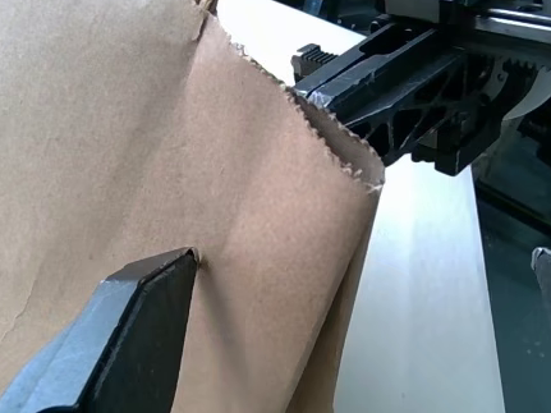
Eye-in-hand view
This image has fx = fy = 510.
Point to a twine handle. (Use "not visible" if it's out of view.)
not visible
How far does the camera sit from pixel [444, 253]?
29.5 cm.
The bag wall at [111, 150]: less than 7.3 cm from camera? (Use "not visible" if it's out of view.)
No.
